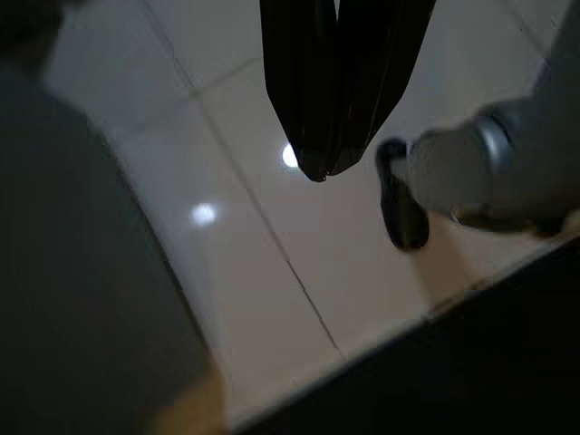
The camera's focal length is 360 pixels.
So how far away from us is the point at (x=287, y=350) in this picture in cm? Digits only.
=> 63.0
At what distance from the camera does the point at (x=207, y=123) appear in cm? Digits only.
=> 65.6
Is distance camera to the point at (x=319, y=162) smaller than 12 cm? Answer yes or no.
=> yes
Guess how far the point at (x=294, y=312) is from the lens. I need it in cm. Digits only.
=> 63.3
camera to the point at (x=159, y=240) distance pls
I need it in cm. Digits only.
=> 65.0
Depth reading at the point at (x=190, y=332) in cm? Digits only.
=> 61.3
